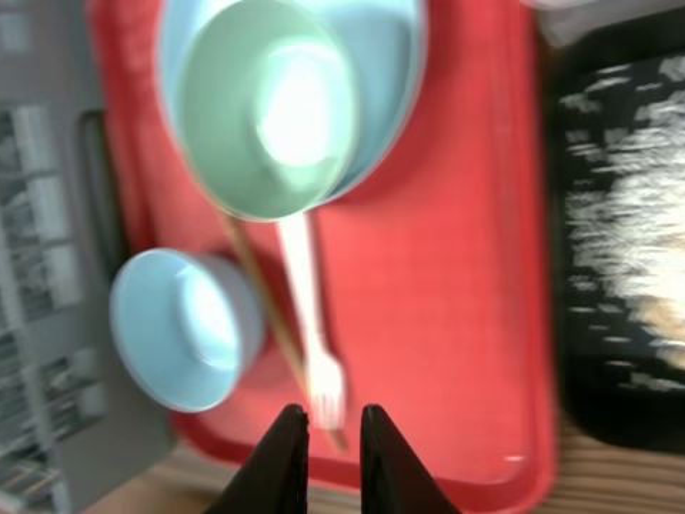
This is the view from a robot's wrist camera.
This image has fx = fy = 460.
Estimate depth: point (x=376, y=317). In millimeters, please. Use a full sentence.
Point (x=376, y=317) is at a depth of 301 mm.
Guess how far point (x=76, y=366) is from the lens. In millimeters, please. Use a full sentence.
The camera is separated from point (x=76, y=366) by 353 mm.
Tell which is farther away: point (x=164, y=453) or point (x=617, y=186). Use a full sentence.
As for point (x=164, y=453) and point (x=617, y=186), the farther away is point (x=164, y=453).
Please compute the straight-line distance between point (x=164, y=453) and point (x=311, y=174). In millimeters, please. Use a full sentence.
The direct distance between point (x=164, y=453) and point (x=311, y=174) works out to 299 mm.
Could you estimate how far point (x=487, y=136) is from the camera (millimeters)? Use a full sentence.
The distance between the lens and point (x=487, y=136) is 251 mm.
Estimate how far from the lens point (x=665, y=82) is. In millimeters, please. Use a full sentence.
Looking through the camera, point (x=665, y=82) is about 212 mm away.
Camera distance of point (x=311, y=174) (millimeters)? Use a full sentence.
The camera sees point (x=311, y=174) at a depth of 297 mm.
